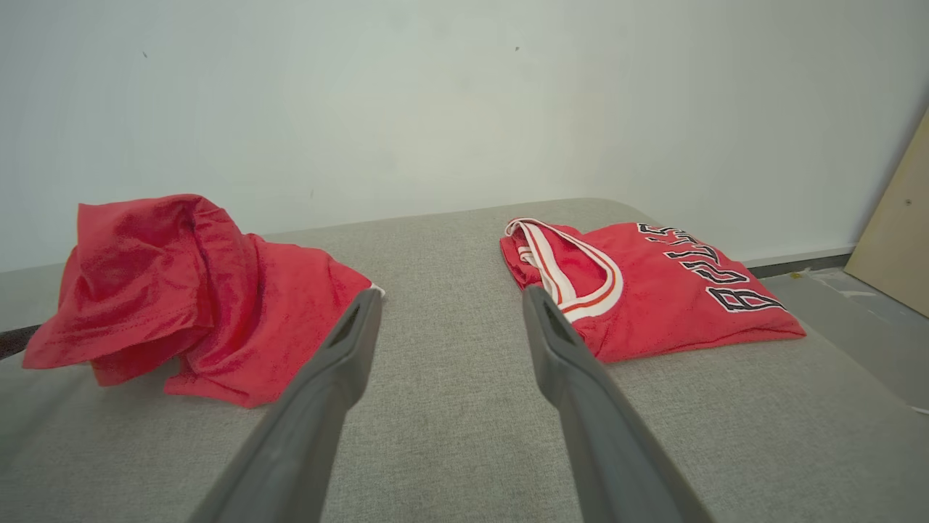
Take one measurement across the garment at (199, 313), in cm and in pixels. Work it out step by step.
Physical span ≈ 12.4 cm
Edge pixels: (181, 393), (224, 210)
Span in the image = √((224 - 181)² + (393 - 210)²) = 188 px
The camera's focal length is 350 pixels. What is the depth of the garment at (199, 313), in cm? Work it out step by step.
Distance = focal length · physical span / span in the image = 350 · 12.4 / 188 = 23.1 cm
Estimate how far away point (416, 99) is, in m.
0.578
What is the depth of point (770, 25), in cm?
56.9
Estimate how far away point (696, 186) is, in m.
0.711
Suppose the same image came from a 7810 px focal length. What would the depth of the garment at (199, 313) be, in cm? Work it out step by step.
Distance = focal length · physical span / span in the image = 7810 · 12.4 / 188 = 515.1 cm
